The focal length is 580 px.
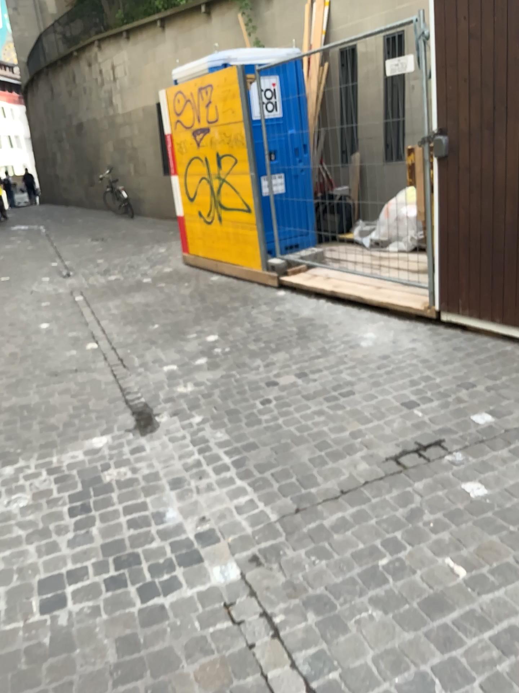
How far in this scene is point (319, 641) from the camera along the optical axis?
1.81 metres

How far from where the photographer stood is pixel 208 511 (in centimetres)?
249

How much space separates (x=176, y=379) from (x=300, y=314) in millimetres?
1416

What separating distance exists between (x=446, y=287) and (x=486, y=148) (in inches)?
39.3

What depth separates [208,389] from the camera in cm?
370

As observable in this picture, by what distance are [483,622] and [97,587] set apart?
132 centimetres

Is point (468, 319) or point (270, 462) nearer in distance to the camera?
point (270, 462)

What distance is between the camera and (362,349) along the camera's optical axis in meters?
4.02

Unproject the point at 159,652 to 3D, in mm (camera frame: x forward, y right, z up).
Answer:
(1820, -309, -980)

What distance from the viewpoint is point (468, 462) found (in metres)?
2.58

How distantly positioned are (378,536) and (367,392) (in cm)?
125

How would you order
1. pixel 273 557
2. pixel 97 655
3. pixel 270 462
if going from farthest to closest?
pixel 270 462 > pixel 273 557 > pixel 97 655

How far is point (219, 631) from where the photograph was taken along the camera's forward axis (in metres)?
1.89

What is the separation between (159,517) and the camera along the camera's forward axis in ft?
8.16

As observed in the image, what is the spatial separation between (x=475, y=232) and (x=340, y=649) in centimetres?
285

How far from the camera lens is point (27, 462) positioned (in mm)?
3000

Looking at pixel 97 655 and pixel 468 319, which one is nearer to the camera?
pixel 97 655

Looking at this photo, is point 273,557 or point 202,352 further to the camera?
point 202,352

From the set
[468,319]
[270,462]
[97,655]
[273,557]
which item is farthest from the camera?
[468,319]

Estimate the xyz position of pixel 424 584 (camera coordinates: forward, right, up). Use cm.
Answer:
(196, 56, -83)

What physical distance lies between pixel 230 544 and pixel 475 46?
124 inches

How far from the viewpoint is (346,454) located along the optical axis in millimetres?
2787

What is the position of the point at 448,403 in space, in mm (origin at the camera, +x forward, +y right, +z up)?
(3123, 1023, -346)
